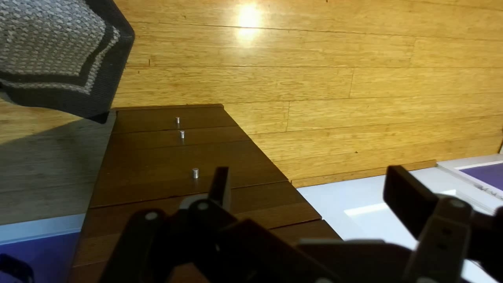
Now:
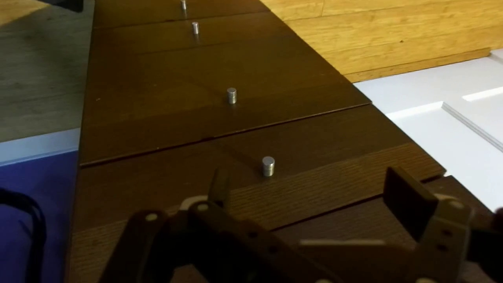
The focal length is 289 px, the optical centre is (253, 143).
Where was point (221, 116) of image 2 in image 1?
[187, 184]
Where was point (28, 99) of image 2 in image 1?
[45, 186]
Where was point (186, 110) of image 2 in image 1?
[164, 180]
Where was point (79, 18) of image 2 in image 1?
[102, 127]
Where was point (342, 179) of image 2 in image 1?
[255, 219]
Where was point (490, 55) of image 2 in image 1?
[437, 165]
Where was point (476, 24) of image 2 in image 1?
[417, 141]
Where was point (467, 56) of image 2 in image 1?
[417, 166]
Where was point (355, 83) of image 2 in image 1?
[321, 184]
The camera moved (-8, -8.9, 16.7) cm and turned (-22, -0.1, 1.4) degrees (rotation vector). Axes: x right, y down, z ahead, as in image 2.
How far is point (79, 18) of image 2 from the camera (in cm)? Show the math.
Match in image 1: (102, 127)
Lens distortion: small
Without the rotation = (102, 127) rotated by (22, 0.1, -1.4) degrees = (86, 12)
Disparity in x = 86 - 79 = 7 px, too small to triangulate
Depth by eye ≈ 70.5 cm
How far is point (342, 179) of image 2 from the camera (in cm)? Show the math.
Match in image 1: (255, 219)
Lens distortion: small
Without the rotation = (255, 219) rotated by (22, 0.1, -1.4) degrees = (256, 106)
Disparity in x = 256 - 342 = -86 px
Pixels from centre = 256 - 253 = 3 px
Depth = (focal length * move right - pixels from centre * move ahead) / disparity = (289 * (-8) - 3 * 16.7) / (-86) = (-2312 - 50.1) / (-86) = -2362.1 / (-86) = 27.5 cm
